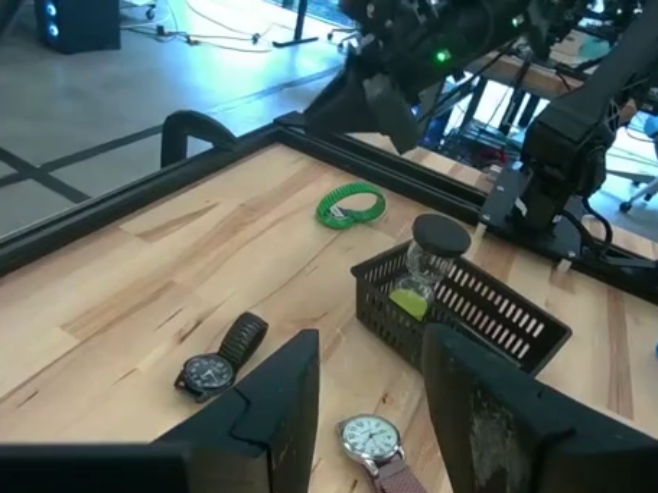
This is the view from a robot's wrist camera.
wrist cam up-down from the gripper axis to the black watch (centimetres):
down by 12.2
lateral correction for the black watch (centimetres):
left by 9.5
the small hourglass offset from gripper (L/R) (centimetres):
right by 6.9
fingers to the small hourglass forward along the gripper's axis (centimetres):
24.0
